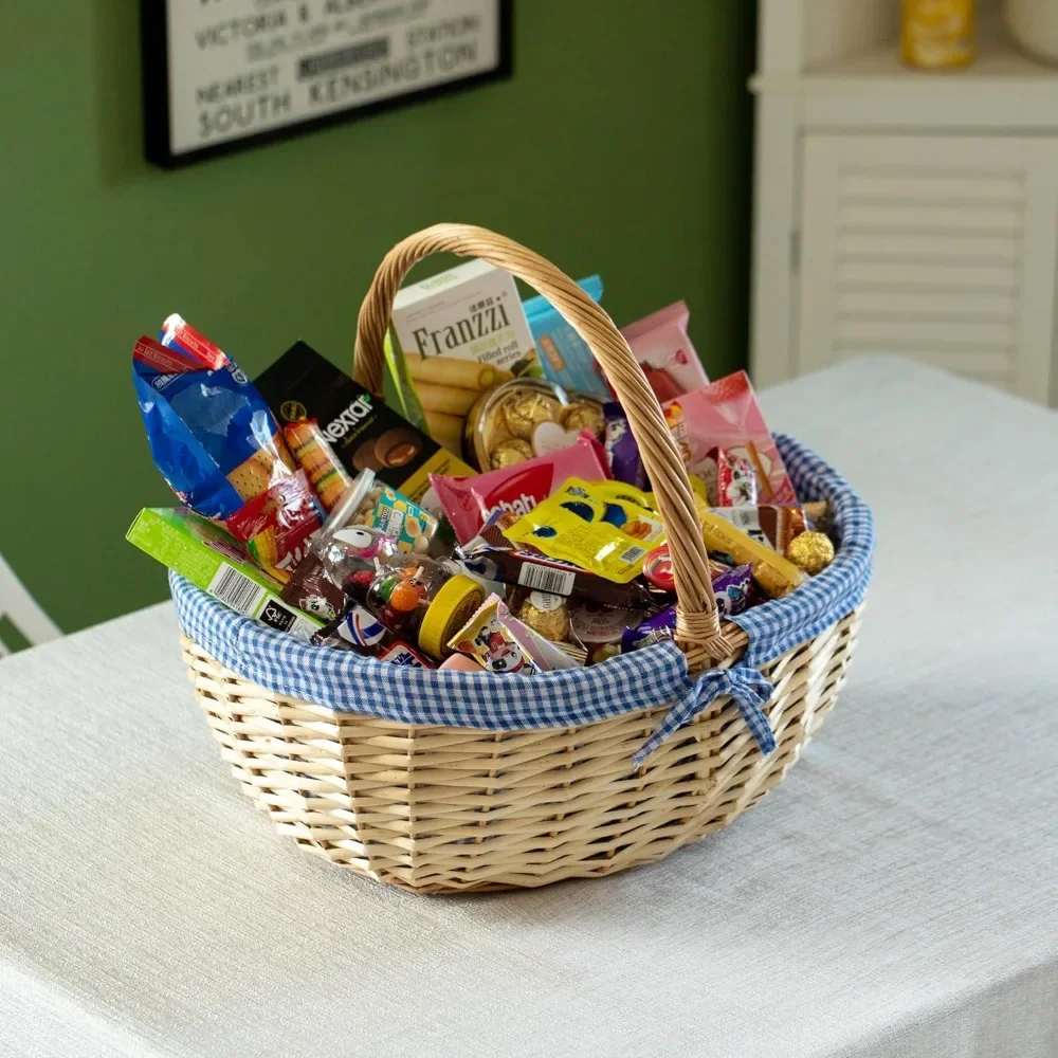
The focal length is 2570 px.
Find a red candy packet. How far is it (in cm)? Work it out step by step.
Location: (516, 485)
Opposite edges: (444, 512), (605, 453)
Size in pixels = √((605 - 444)² + (512 - 453)²) = 171 px
Actual size ≈ 11.4 cm
Depth = focal length · actual size / size in pixels = 2570 · 11.4 / 171 = 171.3 cm
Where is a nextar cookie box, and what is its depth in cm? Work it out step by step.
Location: (354, 422)
Opposite edges: (272, 365), (471, 473)
Size in pixels = √((471 - 272)² + (473 - 365)²) = 226 px
Actual size ≈ 15.2 cm
Depth = focal length · actual size / size in pixels = 2570 · 15.2 / 226 = 172.8 cm
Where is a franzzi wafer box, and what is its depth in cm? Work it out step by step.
Location: (217, 566)
Opposite edges: (139, 513), (312, 632)
Size in pixels = √((312 - 139)² + (632 - 513)²) = 210 px
Actual size ≈ 12.8 cm
Depth = focal length · actual size / size in pixels = 2570 · 12.8 / 210 = 156.6 cm
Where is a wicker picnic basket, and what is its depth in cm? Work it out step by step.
Location: (539, 764)
Opposite edges: (237, 774), (861, 584)
Size in pixels = √((861 - 237)² + (774 - 584)²) = 652 px
Actual size ≈ 38.8 cm
Depth = focal length · actual size / size in pixels = 2570 · 38.8 / 652 = 152.9 cm
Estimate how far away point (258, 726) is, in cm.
155.3
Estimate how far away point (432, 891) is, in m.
1.573
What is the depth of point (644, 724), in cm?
151.0
